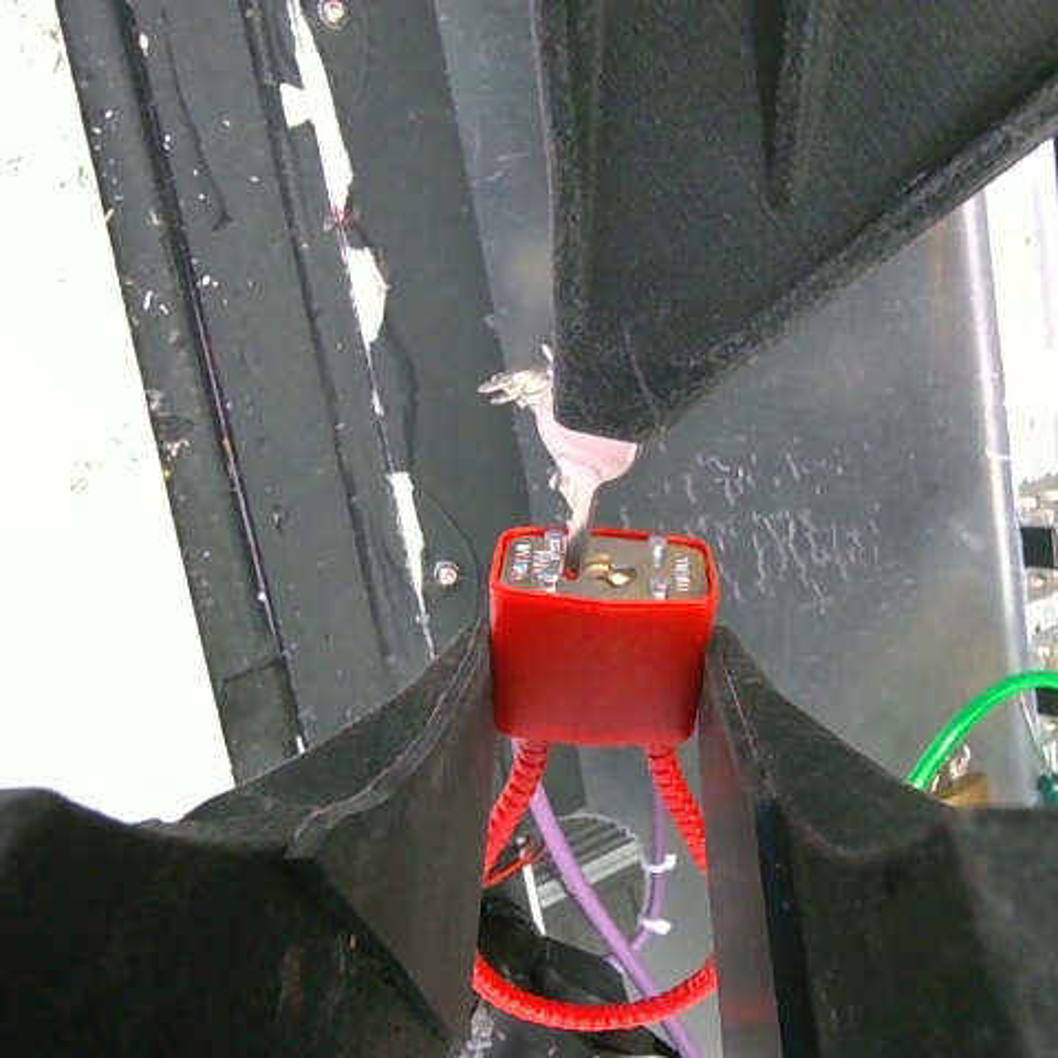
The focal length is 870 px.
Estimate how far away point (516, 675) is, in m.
0.129
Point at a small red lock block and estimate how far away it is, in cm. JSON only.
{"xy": [587, 671], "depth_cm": 12.8}
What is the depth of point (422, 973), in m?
0.086
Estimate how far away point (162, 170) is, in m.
0.331
